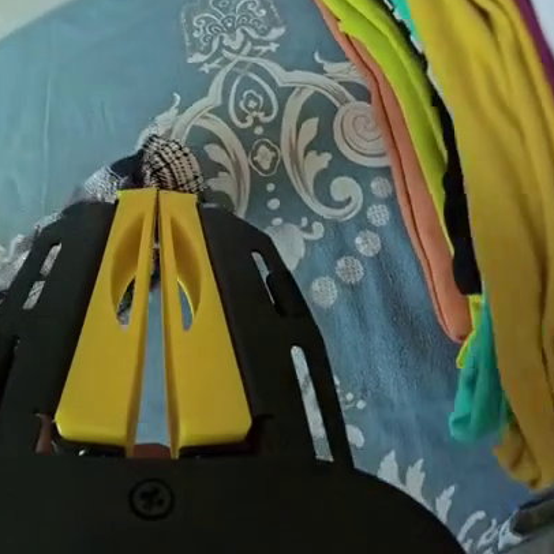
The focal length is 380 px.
> Is the point at (302, 138) nearer the camera than the point at (108, 367), or is it the reverse? Reply in plain English.
The point at (302, 138) and the point at (108, 367) differ in depth, and the closer of them is the point at (108, 367).
> Range to the point at (341, 328)? Reply in plain English.
Measured from the camera, the point at (341, 328) is 27.5 cm away.
> distance from camera to the point at (90, 384)? Reply in plain English.
The estimated depth of the point at (90, 384) from the camera is 6.3 cm.
> the point at (216, 506) further than 4 cm from cam
Yes.
> What depth does the camera see the point at (206, 149) at? Reply in plain English.
Relative to the camera, the point at (206, 149) sits at a depth of 31.7 cm.
